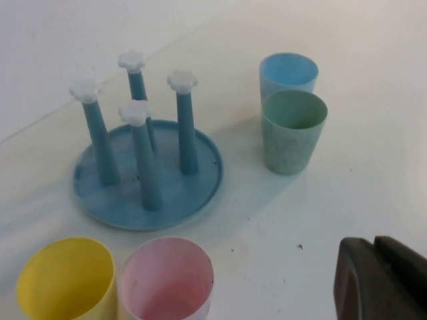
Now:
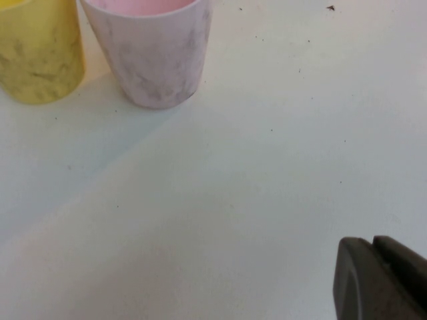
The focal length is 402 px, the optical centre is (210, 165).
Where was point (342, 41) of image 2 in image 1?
[306, 273]
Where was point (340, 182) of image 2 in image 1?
out of view
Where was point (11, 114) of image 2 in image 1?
out of view
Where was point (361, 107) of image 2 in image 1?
out of view
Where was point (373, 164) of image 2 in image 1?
out of view
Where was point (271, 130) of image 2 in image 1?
out of view
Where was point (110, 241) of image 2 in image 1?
out of view
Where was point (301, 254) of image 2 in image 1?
out of view
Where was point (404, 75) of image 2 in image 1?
hidden
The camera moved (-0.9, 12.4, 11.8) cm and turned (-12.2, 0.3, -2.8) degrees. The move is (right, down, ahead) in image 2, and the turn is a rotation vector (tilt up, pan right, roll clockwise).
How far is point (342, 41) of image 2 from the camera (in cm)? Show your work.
Same point in image 1: (306, 273)
Lens distortion: small
With the camera's turn undone = (306, 273) rotated by (12.2, -0.3, 2.8) degrees = (297, 189)
Disparity in y = 189 - 41 = 148 px
Pixels from centre = 189 - 165 = 24 px
Depth = (focal length · move down - pixels from centre · move ahead) / disparity = (402 · 12.4 - 24 · 11.8) / 148 = (4984.8 - 283.2) / 148 = 4701.6 / 148 = 31.8 cm
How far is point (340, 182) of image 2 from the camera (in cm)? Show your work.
Same point in image 1: out of view, so can't triangulate
Depth by eye ≈ 25.2 cm
